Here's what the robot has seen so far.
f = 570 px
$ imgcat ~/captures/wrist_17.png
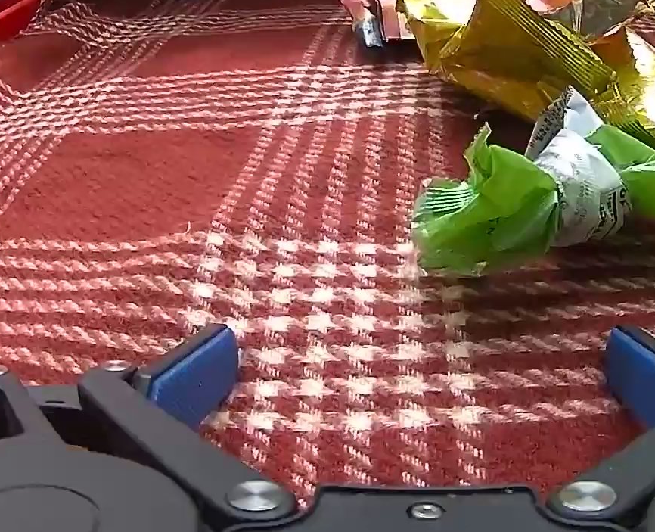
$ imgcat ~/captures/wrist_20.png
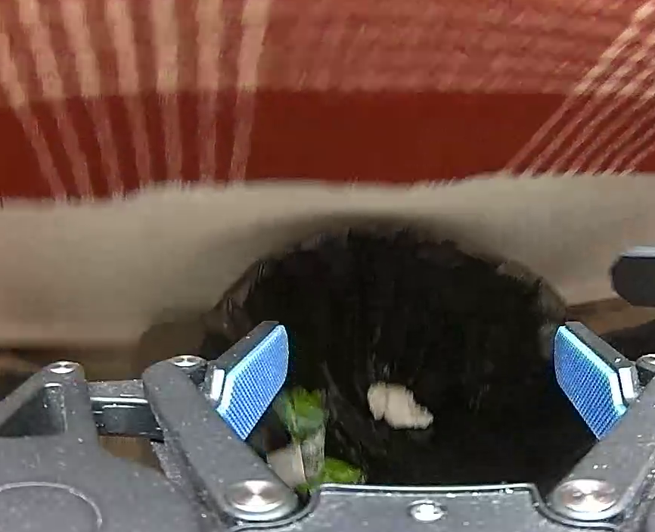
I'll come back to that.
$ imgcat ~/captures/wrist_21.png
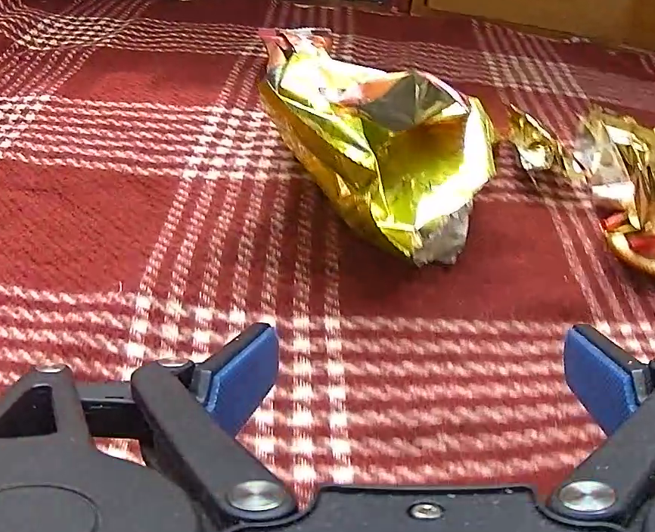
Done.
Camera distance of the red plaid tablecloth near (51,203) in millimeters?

271 mm.

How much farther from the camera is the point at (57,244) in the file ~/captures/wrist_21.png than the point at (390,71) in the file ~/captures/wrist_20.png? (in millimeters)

72 mm.

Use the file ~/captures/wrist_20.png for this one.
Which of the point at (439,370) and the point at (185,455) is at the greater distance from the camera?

The point at (439,370).

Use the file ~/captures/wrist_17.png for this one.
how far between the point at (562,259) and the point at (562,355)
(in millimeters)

43 mm.

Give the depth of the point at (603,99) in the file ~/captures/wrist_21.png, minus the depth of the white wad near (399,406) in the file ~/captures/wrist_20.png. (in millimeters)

-78 mm.

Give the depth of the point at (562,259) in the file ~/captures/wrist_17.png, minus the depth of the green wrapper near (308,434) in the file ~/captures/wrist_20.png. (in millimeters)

-275 mm.

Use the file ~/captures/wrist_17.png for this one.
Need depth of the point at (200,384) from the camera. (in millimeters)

134 mm.

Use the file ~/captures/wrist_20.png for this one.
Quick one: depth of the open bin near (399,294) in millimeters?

440 mm.

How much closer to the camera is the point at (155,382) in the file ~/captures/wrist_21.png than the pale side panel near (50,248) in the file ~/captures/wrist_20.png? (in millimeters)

307 mm.

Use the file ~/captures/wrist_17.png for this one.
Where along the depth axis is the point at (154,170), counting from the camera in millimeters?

250 mm.

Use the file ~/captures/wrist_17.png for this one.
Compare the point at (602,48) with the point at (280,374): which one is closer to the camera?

The point at (280,374).

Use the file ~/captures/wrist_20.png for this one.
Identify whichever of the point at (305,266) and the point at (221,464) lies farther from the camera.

The point at (305,266).

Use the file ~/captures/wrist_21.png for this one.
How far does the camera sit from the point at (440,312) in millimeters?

246 mm.

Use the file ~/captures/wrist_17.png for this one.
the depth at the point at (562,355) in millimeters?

147 mm.

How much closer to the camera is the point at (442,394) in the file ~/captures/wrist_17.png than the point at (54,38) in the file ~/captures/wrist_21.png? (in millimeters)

277 mm.

